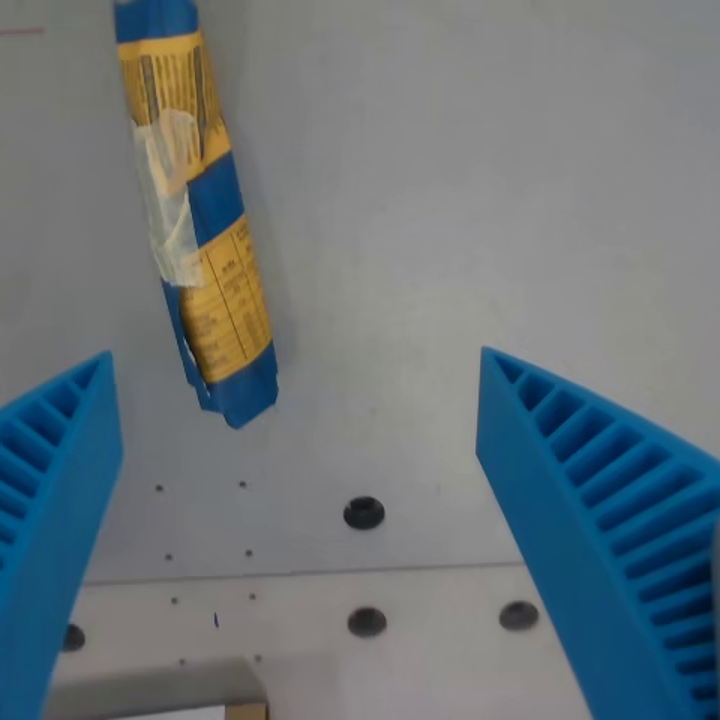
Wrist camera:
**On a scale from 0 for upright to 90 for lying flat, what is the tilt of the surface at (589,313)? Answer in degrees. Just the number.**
90

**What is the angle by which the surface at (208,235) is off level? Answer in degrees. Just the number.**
48

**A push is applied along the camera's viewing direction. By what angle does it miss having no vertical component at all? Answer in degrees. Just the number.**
65

